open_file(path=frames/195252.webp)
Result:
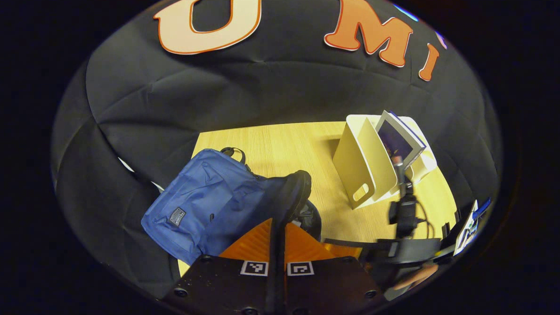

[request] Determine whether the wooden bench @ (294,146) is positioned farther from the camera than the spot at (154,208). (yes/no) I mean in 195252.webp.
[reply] yes
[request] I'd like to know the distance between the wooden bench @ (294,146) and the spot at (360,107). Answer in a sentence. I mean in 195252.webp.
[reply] The straight-line distance between the wooden bench @ (294,146) and the spot at (360,107) is 37.2 cm.
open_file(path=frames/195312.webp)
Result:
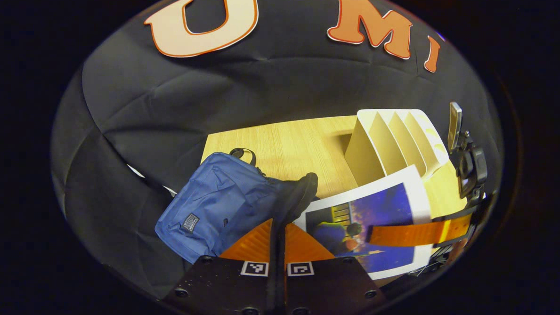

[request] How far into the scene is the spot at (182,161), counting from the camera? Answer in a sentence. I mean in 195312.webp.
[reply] Relative to the camera, the spot at (182,161) sits at a depth of 58.9 cm.
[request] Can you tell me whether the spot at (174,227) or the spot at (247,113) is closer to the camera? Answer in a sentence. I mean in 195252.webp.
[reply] In the comparison between the spot at (174,227) and the spot at (247,113), the closer to the camera is the spot at (174,227).
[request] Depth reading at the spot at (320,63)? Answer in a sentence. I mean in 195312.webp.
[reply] The depth of the spot at (320,63) is 35.3 cm.
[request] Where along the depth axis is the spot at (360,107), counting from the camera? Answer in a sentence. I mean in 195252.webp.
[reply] Along the camera's viewing axis, the spot at (360,107) is 57.0 cm out.
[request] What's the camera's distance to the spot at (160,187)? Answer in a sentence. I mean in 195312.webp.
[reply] The estimated depth of the spot at (160,187) from the camera is 57.9 cm.
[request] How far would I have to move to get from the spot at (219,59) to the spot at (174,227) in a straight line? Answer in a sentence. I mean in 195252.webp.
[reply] The spot at (219,59) and the spot at (174,227) sit about 46.6 cm from each other.
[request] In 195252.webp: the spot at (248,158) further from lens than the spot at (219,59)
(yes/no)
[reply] yes
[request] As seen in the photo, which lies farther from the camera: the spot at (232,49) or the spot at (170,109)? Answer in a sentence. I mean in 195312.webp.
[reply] Between the spot at (232,49) and the spot at (170,109), the more distant from the lens is the spot at (170,109).
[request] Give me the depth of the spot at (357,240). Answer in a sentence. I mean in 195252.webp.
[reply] Seen from the camera, the spot at (357,240) lies at a depth of 33.2 cm.
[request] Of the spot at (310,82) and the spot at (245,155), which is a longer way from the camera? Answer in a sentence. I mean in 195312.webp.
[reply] Of the pair the spot at (310,82) and the spot at (245,155), the one farther out is the spot at (245,155).
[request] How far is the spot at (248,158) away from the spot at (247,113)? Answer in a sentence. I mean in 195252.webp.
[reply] The real-world distance between the spot at (248,158) and the spot at (247,113) is approximately 19.5 cm.
